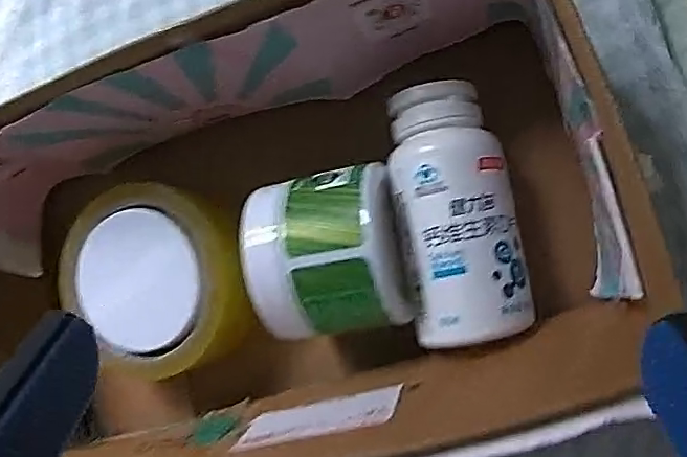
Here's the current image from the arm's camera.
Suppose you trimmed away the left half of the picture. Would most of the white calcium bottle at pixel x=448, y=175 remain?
yes
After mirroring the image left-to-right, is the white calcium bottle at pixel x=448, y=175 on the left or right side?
left
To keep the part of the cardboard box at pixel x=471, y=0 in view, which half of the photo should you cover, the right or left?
left
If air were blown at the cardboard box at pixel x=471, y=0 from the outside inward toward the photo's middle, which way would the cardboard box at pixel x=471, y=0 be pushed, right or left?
left
